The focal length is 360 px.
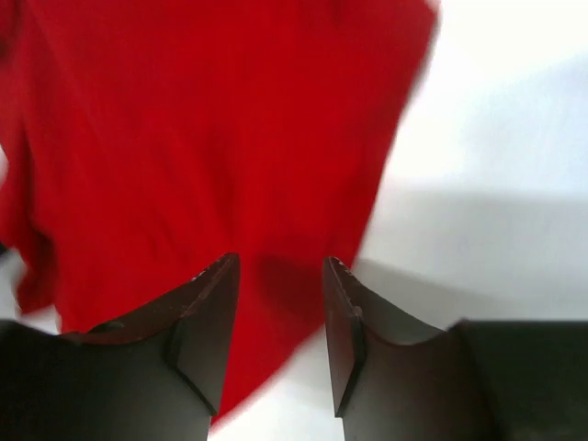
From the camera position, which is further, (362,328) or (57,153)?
(57,153)

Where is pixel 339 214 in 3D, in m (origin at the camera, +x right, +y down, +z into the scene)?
(0.021, -0.005, 0.168)

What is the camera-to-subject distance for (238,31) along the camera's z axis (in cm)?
16.8

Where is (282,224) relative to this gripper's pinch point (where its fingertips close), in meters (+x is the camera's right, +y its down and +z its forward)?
(0.000, -0.017, 0.032)

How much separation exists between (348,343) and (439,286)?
0.080 meters

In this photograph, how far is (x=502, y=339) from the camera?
0.034 m

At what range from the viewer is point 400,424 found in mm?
62

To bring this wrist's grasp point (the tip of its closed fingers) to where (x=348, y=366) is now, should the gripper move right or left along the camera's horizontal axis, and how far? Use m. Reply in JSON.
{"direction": "right", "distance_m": 0.021}

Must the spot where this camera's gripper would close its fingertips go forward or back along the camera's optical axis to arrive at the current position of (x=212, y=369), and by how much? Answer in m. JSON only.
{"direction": "back", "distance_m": 0.033}

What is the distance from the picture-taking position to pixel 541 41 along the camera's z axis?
4.88 inches

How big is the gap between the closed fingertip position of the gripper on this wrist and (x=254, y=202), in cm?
4.8

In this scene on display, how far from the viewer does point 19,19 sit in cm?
22.9

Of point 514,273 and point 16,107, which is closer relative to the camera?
point 514,273

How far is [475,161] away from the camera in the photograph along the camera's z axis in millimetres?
141

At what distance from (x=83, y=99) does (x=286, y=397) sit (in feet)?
0.715

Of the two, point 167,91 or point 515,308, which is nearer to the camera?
point 515,308

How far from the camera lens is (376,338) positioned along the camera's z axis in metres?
0.067

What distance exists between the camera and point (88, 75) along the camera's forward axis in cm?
21.3

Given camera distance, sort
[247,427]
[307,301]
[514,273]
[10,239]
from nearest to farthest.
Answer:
[514,273], [307,301], [247,427], [10,239]

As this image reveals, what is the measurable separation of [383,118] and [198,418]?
12.9 cm

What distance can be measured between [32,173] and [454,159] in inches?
11.10

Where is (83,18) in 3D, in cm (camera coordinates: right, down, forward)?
(-12.3, -12.1, 20.7)

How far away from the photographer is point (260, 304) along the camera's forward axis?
7.92 inches

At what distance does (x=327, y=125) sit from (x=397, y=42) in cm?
4.3

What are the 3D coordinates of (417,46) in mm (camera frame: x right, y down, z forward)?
(48, -70, 139)

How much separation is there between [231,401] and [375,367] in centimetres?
19.3

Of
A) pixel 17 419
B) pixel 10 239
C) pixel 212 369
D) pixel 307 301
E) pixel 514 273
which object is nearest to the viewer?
pixel 17 419
